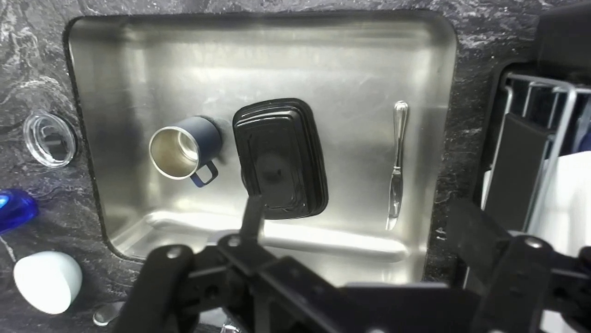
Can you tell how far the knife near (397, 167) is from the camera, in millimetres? ~576 millimeters
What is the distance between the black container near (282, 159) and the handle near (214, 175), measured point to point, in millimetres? ~136 millimeters
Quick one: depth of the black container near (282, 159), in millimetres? ~578 millimeters
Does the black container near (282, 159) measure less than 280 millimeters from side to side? yes
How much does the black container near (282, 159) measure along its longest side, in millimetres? ~215 millimeters
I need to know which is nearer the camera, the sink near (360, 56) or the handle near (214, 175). the sink
